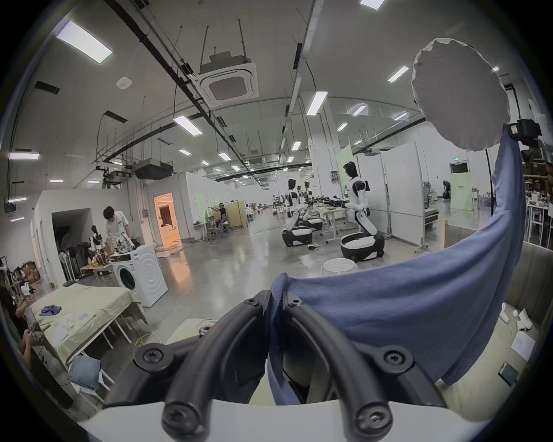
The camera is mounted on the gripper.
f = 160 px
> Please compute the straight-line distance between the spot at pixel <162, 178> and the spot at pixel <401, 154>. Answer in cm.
842.8 cm.
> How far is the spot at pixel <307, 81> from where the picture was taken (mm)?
4346 mm.
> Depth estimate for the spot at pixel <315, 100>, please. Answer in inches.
127.5 in.
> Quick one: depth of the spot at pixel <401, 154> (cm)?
218.0 cm.
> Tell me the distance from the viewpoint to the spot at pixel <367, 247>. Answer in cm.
222.0 cm.
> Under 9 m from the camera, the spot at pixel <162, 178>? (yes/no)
Yes.
